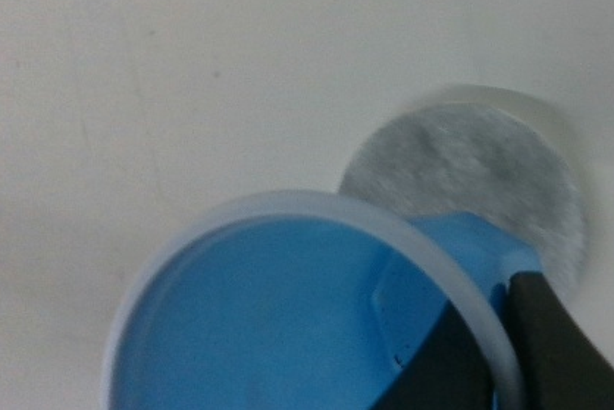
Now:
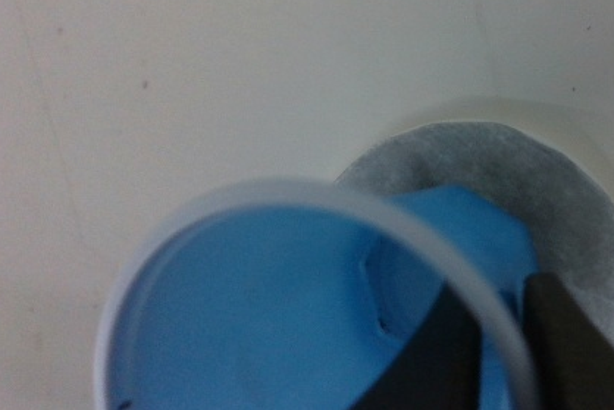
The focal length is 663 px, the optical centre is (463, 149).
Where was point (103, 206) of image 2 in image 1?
[179, 167]
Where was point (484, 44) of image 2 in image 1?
[472, 47]
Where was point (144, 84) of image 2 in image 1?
[215, 74]
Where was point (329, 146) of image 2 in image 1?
[355, 121]
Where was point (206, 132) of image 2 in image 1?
[261, 111]
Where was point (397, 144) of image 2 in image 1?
[407, 118]
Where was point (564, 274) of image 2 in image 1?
[528, 214]
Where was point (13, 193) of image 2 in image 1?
[107, 157]
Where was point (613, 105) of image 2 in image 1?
[566, 92]
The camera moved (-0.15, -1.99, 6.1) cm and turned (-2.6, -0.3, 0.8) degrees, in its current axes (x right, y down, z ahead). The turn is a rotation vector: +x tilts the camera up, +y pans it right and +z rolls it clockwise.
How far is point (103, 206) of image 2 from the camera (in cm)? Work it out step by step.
In image 1: (179, 167)
Lens distortion: small
Without the rotation = (179, 167) rotated by (2.6, 0.3, -0.8) degrees = (183, 141)
Disparity in x = 183 - 103 = 80 px
Pixels from centre = 183 - 463 = -280 px
Depth = (focal length · move right - pixels from centre · move ahead) / disparity = (663 · (-0.15) - (-280) · 6.1) / 80 = (-99.45 - (-1708)) / 80 = 1608.55 / 80 = 20.1 cm
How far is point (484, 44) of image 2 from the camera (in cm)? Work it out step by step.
In image 1: (472, 47)
Lens distortion: small
Without the rotation = (472, 47) rotated by (2.6, 0.3, -0.8) degrees = (474, 16)
Disparity in y = 16 - 44 = -28 px
Pixels from centre = 16 - 149 = -133 px
Depth = (focal length · move down - pixels from centre · move ahead) / disparity = (663 · (-1.99) - (-133) · 6.1) / (-28) = (-1319.37 - (-811.3)) / (-28) = -508.07 / (-28) = 18.1 cm
